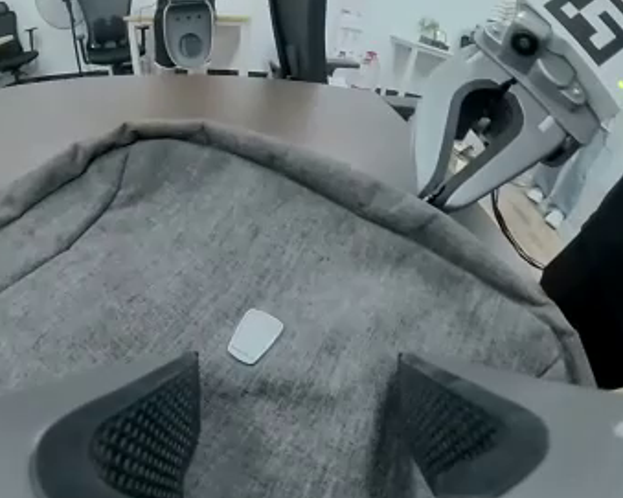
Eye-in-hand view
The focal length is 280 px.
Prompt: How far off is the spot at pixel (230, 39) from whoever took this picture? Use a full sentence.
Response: Relative to the camera, the spot at pixel (230, 39) sits at a depth of 225.4 cm.

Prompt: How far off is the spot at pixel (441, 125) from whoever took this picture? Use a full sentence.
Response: Relative to the camera, the spot at pixel (441, 125) sits at a depth of 15.2 cm.

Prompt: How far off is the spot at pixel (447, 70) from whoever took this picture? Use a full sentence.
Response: Relative to the camera, the spot at pixel (447, 70) sits at a depth of 15.2 cm.

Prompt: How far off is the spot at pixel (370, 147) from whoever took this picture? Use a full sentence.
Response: Relative to the camera, the spot at pixel (370, 147) sits at a depth of 30.4 cm.

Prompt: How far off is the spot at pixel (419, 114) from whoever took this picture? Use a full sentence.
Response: Relative to the camera, the spot at pixel (419, 114) sits at a depth of 15.8 cm.

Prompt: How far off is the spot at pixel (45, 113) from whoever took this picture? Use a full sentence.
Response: Relative to the camera, the spot at pixel (45, 113) sits at a depth of 26.0 cm.

